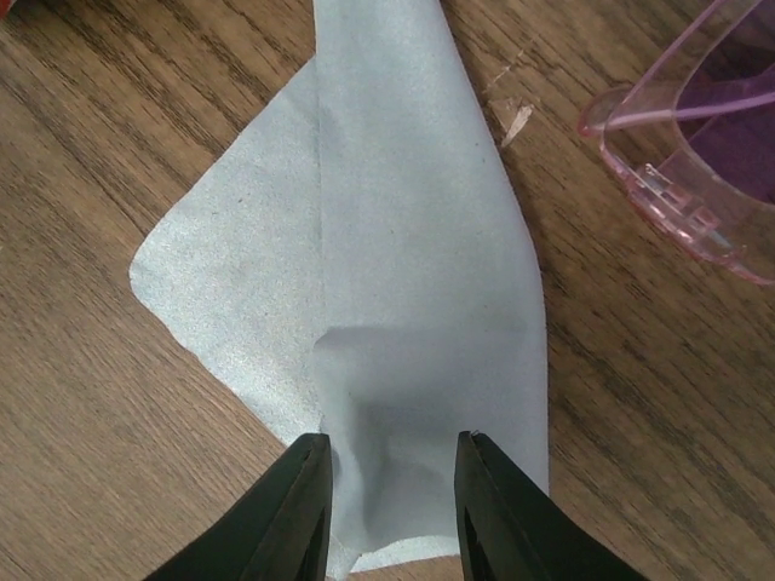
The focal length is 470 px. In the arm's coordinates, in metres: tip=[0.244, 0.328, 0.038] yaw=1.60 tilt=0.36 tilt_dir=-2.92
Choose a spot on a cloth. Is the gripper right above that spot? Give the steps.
Cloth: pixel (345, 269)
Spot straight below the gripper: (399, 421)
Offset right in the picture ~ -0.013 m
Offset up in the picture ~ 0.037 m
Picture right, in the arm's axes = (cos(yaw), sin(yaw)) = (cos(1.60), sin(1.60)) = (-0.029, 1.000)
Picture up, in the arm's axes = (-sin(yaw), cos(yaw)) = (-1.000, -0.029)
Move = offset right * picture right + offset up * picture up = -0.013 * (-0.029, 1.000) + 0.037 * (-1.000, -0.029) = (-0.037, -0.014) m
Target = tip + move = (0.244, 0.328) + (-0.037, -0.014) = (0.207, 0.314) m
Length of the move = sqrt((-0.037)**2 + (-0.014)**2) = 0.040 m
Lined up (within 0.02 m)? 0.040 >= 0.02, so no
